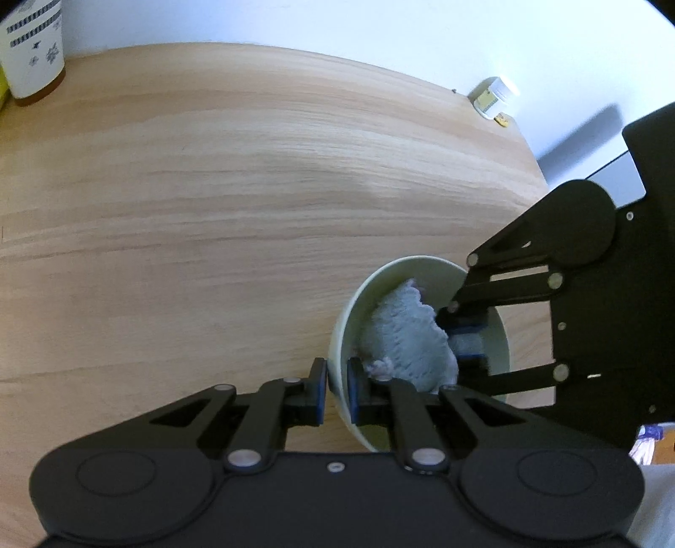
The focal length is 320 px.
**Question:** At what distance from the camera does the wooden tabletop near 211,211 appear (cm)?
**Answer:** 22.6

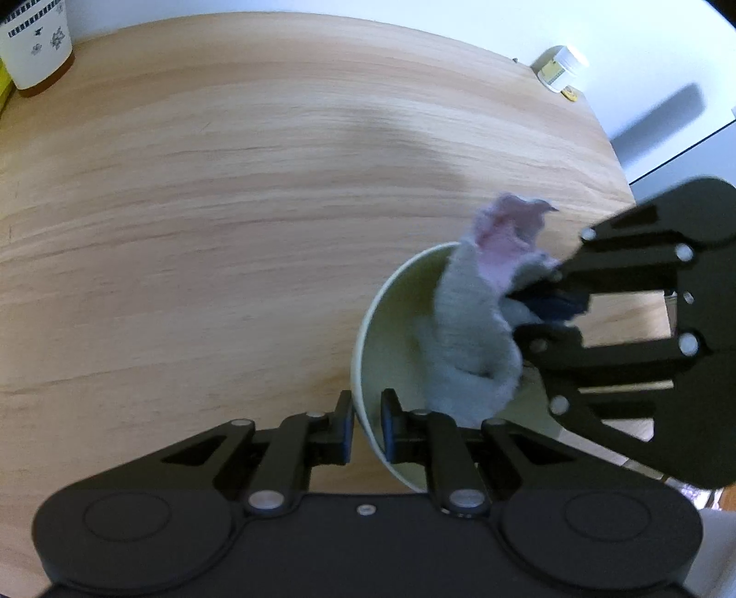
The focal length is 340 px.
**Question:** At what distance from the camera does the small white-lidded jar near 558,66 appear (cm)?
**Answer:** 32.8

